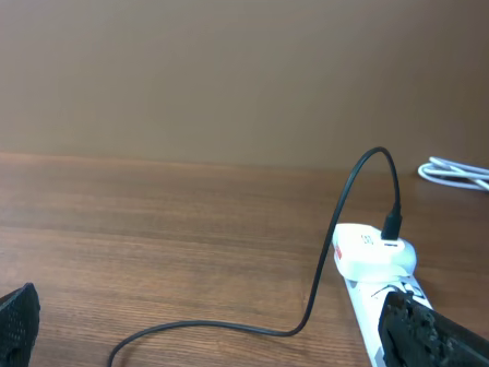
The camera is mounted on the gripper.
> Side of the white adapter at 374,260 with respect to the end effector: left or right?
Right
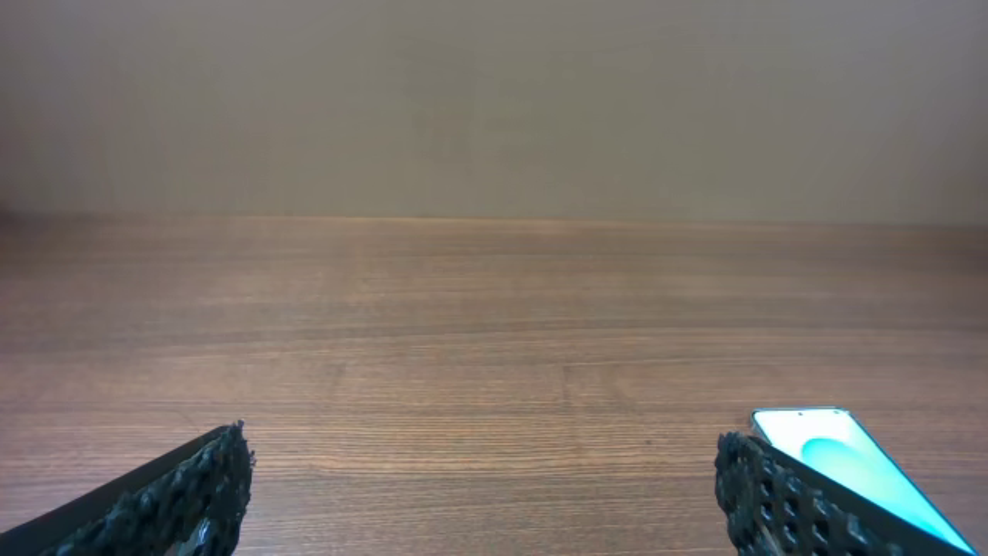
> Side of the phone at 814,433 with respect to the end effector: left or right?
Right
